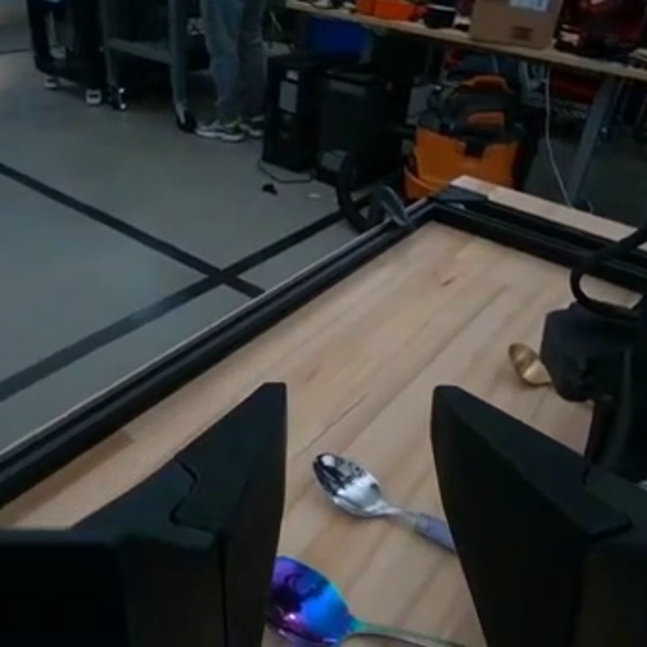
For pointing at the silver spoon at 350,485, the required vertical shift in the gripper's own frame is down.
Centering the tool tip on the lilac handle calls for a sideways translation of 6.0 centimetres to the right.
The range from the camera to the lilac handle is 37.5 centimetres.
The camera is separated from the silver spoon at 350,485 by 38.1 centimetres.
